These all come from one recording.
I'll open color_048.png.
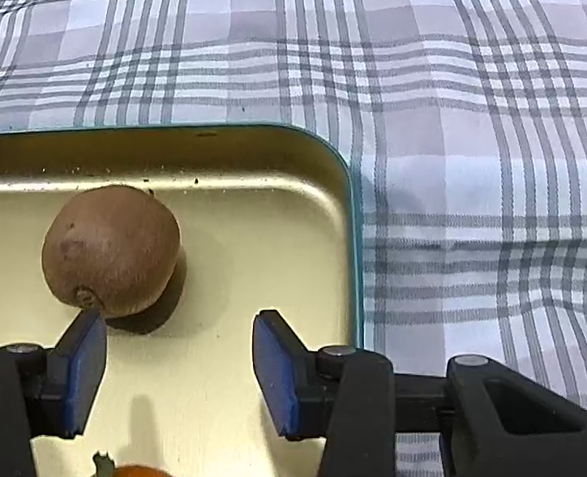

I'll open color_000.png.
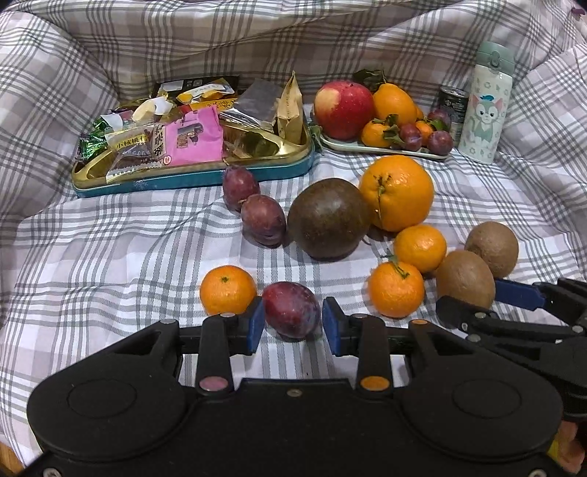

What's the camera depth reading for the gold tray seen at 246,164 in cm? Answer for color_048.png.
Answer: roughly 27.0 centimeters
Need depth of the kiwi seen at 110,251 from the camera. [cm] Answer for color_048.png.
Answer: roughly 21.0 centimeters
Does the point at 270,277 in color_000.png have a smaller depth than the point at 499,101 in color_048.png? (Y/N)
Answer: Y
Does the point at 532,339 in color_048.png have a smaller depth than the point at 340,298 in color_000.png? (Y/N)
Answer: N
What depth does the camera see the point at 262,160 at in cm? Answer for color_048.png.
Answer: roughly 26.7 centimeters
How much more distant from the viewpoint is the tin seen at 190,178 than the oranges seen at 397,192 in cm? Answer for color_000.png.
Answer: roughly 6.0 centimeters
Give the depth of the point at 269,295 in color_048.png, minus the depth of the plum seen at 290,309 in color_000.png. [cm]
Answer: 9.2 centimeters
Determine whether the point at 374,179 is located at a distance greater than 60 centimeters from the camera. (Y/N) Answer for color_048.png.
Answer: N
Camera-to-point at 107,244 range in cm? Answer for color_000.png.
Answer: roughly 22.1 centimeters
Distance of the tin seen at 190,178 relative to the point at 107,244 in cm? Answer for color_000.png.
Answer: roughly 11.0 centimeters
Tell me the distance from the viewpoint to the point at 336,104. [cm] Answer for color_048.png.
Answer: roughly 27.1 centimeters
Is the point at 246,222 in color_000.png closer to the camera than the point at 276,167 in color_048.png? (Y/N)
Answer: Y
